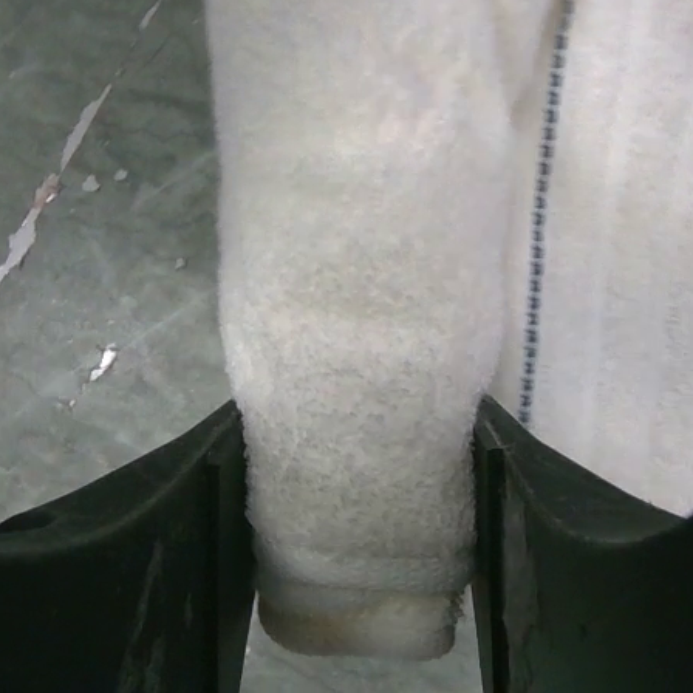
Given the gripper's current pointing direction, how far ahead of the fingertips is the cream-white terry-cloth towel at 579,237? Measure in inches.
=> Looks like 1.1in.
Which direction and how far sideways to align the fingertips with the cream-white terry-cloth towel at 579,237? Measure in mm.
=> 47mm to the right.
